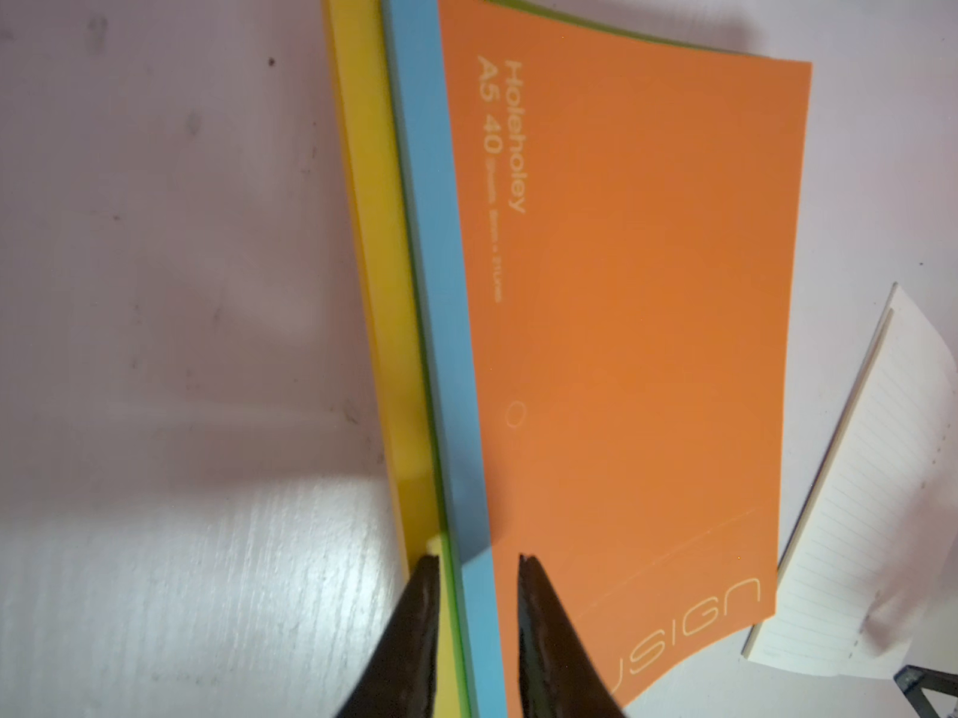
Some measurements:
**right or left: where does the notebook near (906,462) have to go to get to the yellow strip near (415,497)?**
left

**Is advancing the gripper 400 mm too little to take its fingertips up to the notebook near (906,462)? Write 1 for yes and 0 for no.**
0

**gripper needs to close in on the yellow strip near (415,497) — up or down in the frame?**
up

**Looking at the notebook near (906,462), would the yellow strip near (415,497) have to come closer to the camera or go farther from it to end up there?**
farther

